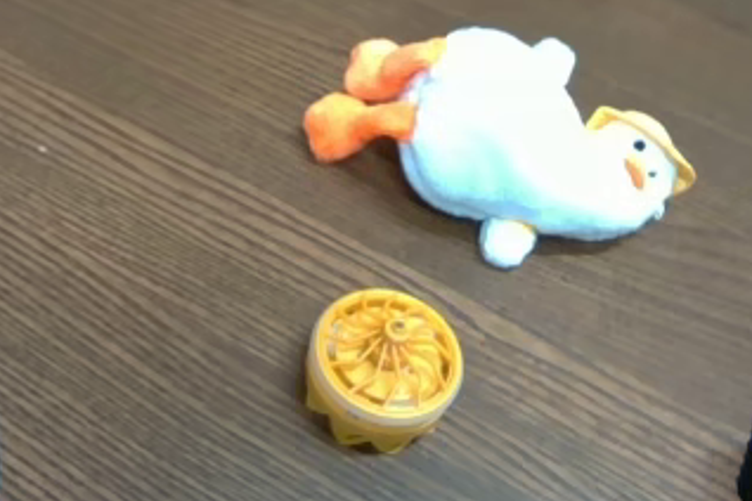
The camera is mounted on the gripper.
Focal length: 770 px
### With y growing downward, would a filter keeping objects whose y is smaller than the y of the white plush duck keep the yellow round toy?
No.

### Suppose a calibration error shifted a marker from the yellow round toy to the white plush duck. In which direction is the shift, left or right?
Right.

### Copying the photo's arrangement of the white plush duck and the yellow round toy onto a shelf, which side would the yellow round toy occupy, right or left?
Left.

